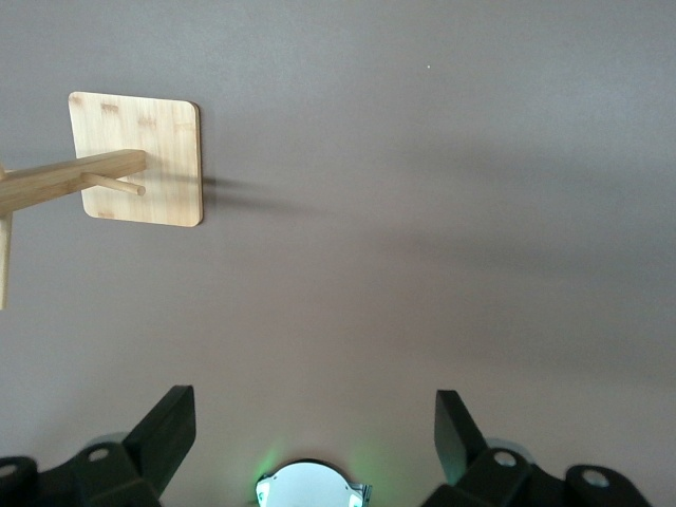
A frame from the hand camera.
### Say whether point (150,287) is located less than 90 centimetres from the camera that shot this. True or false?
True

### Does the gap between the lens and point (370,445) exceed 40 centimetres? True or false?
True

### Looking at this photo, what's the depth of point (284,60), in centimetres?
48.4 centimetres

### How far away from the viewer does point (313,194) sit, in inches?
21.2 inches

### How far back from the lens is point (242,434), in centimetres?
69.0 centimetres

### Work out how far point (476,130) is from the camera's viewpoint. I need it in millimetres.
500 millimetres

